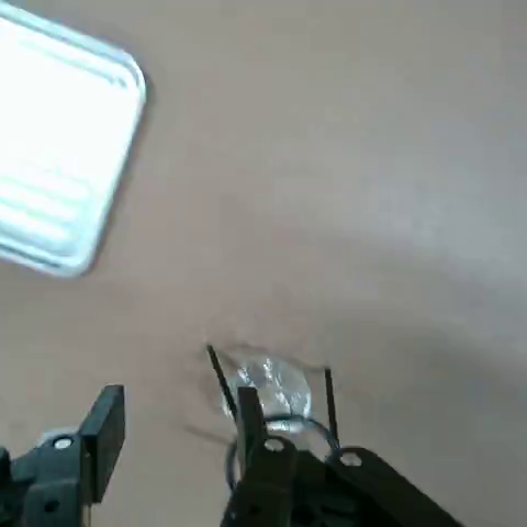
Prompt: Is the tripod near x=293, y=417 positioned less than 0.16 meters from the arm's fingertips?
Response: no

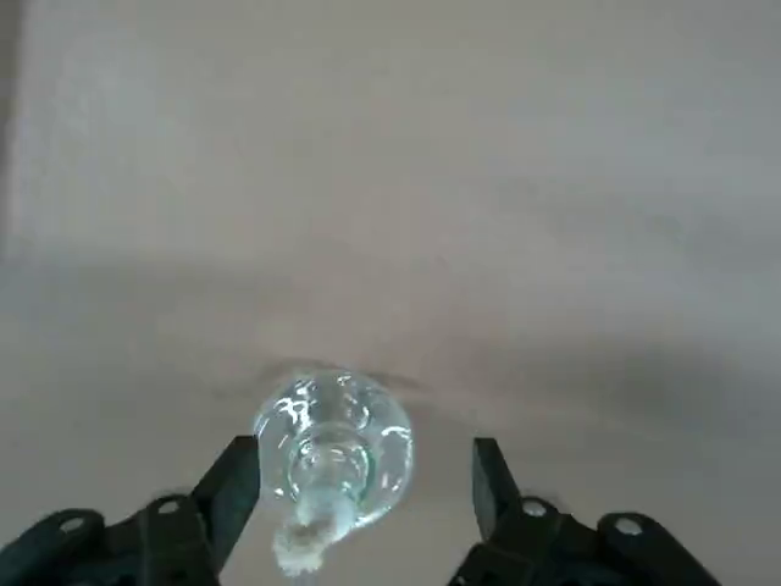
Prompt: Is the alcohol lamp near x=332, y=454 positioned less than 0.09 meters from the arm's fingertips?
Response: yes

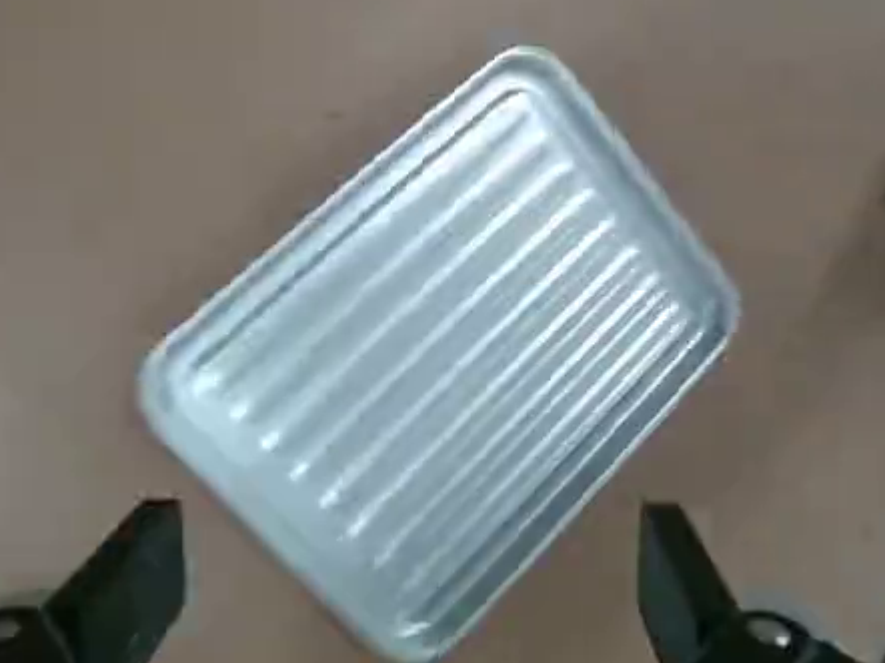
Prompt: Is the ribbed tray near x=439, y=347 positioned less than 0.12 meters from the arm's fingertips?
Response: no

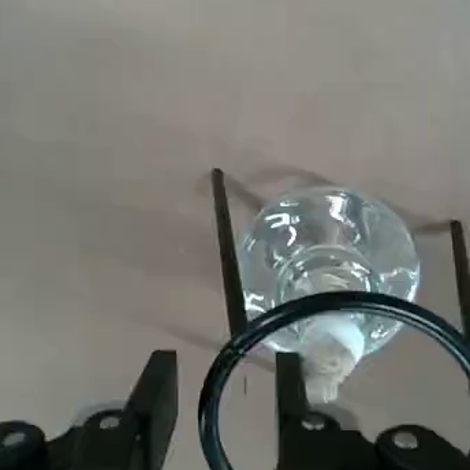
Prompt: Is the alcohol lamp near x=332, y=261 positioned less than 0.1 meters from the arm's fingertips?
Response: yes

